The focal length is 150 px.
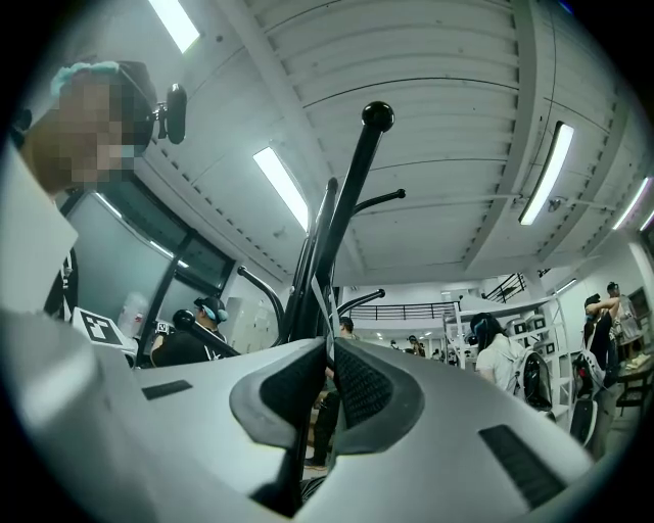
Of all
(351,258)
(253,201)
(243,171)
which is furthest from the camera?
(351,258)

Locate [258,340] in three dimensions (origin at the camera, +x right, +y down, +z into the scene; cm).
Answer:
(-115.8, 125.8, 217.7)

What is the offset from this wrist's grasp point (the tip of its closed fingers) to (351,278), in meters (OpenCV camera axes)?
(0.415, 0.269, 2.910)

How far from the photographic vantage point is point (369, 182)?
141.5 cm

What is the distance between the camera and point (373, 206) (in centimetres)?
165.4

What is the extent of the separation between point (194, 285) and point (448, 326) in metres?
4.104

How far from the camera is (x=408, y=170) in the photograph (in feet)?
4.012

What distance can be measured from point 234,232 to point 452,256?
368.4 centimetres

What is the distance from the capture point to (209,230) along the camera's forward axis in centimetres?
202.4

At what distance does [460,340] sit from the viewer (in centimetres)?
140.2

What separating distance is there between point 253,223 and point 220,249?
0.984m

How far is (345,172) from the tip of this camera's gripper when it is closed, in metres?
1.567

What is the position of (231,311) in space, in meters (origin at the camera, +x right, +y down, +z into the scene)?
(-1.494, 0.740, 2.037)

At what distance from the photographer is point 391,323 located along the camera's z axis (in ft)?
13.071

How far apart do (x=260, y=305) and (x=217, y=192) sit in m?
1.824

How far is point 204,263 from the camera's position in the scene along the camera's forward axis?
7.411 ft

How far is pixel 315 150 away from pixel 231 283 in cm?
243.9

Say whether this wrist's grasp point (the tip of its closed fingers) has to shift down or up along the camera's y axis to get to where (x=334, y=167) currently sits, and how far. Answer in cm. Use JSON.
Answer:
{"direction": "up", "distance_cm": 96.0}

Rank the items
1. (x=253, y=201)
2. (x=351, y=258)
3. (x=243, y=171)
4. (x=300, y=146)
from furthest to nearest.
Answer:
(x=351, y=258) > (x=253, y=201) > (x=243, y=171) > (x=300, y=146)

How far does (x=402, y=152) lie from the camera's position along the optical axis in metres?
1.106

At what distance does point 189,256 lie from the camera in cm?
200.0

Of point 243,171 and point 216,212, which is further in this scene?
point 216,212

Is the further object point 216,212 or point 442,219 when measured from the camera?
point 216,212

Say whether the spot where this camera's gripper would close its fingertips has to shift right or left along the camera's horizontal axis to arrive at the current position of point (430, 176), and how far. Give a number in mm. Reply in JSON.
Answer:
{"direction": "right", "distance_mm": 969}

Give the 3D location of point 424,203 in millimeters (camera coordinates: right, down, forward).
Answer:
(1040, -646, 1490)

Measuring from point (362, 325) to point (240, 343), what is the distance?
10.322 ft

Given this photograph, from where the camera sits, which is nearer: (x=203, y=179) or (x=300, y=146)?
(x=300, y=146)
